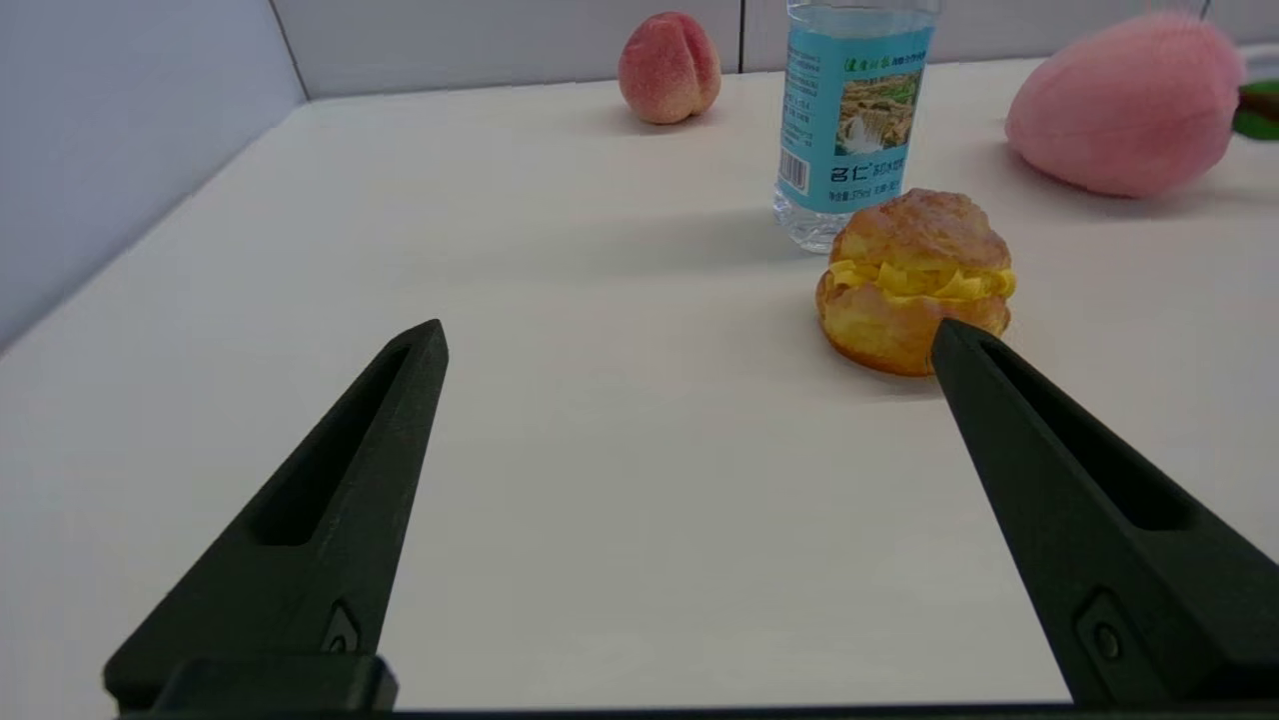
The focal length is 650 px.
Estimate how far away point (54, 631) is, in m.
0.20
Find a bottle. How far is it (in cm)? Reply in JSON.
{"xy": [859, 38], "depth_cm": 27.7}
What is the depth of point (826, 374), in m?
0.27
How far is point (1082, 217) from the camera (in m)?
0.36
